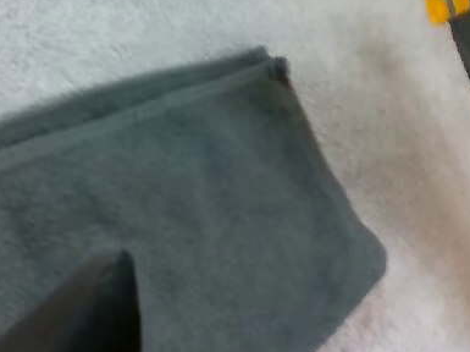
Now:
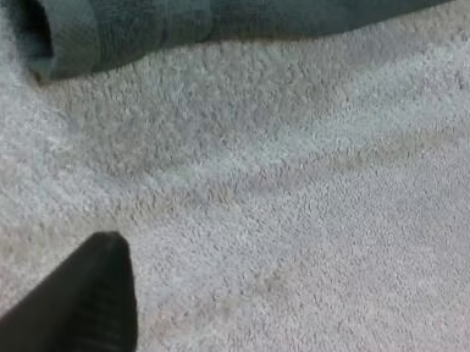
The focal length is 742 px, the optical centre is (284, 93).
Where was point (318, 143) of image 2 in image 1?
out of view
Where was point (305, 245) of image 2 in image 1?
out of view
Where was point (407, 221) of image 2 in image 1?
out of view
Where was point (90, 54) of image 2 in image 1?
out of view
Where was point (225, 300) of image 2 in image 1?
out of view
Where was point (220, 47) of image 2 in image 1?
out of view
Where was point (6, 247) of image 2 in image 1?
out of view
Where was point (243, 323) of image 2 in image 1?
out of view
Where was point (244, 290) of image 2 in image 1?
out of view
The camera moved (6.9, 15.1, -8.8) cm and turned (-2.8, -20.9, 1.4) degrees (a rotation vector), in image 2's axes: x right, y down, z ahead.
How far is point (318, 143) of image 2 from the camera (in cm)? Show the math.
In image 1: out of view, so can't triangulate
Estimated depth ≈ 36.3 cm
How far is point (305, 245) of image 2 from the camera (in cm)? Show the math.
In image 1: out of view, so can't triangulate
Estimated depth ≈ 34.4 cm
